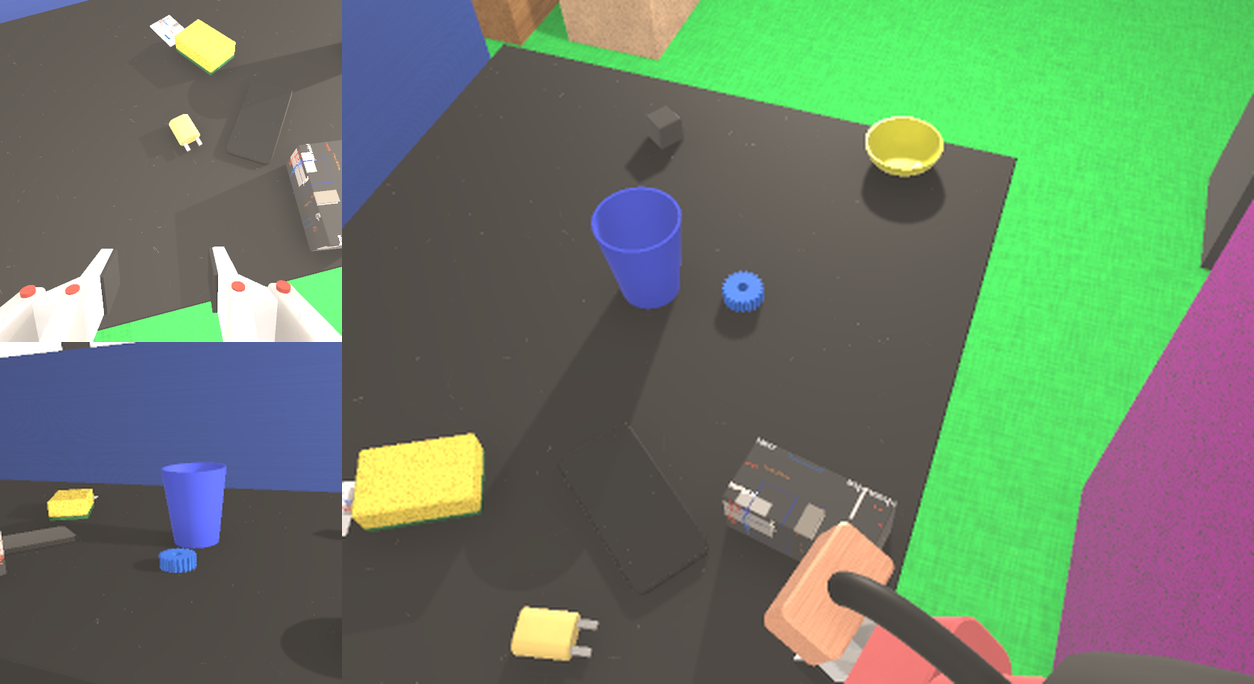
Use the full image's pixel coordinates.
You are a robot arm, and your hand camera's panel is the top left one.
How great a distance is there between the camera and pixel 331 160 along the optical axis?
31.0 cm

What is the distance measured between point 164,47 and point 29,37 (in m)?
0.331

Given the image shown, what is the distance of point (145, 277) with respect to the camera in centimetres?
34.7

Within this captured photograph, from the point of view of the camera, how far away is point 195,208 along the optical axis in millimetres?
375

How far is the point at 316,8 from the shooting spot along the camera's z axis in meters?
0.506

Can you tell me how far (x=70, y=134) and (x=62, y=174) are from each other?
80mm

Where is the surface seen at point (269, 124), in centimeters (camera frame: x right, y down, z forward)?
(16.5, -7.8, 40.5)

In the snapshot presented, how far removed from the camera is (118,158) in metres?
0.430

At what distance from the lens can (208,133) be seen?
0.424 meters

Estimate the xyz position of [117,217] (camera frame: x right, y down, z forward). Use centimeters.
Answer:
(-8.2, 7.3, 38.8)

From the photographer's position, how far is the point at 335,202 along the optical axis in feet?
0.949

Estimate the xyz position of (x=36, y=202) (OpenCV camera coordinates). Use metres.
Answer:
(-0.222, 0.052, 0.419)

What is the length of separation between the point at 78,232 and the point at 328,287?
99.8 cm

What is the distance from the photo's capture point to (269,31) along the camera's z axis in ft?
1.638

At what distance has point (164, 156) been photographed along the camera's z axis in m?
0.419

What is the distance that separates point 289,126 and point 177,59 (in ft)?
0.854
